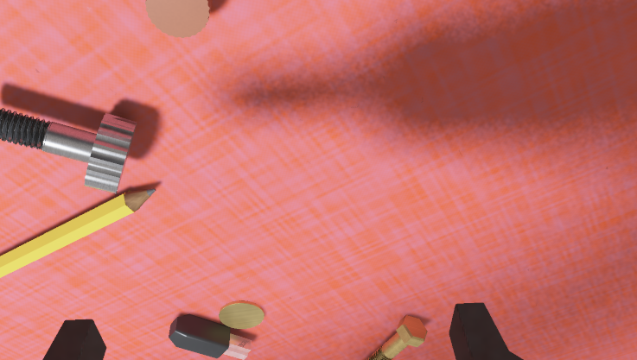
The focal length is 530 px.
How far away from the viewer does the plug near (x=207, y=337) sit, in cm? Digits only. 29.5
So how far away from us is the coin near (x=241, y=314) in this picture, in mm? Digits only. 300
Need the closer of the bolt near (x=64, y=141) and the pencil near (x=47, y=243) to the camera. bolt
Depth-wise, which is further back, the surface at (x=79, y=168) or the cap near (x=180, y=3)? surface at (x=79, y=168)
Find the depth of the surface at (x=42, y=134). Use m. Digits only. 0.190
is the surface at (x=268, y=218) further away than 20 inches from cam no
